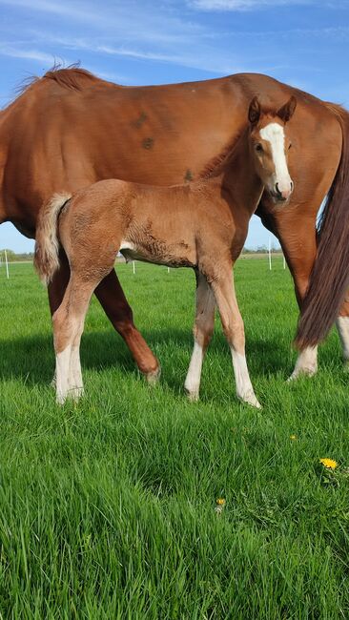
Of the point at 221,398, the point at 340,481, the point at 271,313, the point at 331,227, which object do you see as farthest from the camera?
the point at 271,313

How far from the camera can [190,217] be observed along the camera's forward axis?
12.6ft

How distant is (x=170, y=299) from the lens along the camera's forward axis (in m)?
11.3

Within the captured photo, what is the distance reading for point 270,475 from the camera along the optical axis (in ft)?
8.38

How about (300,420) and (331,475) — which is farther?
(300,420)

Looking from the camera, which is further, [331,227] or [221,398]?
[331,227]

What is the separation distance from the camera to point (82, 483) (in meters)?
2.21

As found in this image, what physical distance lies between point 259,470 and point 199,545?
76 cm

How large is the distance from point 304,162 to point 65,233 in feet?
7.06

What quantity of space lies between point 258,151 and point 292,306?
6021 mm

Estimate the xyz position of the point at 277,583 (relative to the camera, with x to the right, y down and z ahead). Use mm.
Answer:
(333, 879, 1721)

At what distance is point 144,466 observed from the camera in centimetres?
264

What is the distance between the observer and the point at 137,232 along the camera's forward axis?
12.4 ft

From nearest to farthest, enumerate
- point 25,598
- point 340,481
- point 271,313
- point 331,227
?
point 25,598 → point 340,481 → point 331,227 → point 271,313

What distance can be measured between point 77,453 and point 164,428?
0.49 metres

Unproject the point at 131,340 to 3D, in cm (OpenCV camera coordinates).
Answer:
(-39, 27, 478)

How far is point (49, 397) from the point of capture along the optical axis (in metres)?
3.86

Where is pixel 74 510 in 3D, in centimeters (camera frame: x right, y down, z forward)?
(-38, 77, 205)

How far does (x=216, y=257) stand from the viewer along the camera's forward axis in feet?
12.5

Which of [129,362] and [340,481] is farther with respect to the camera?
[129,362]

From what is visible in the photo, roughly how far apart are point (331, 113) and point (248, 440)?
330 centimetres

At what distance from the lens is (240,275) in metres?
20.5

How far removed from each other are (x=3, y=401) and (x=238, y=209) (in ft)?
7.11
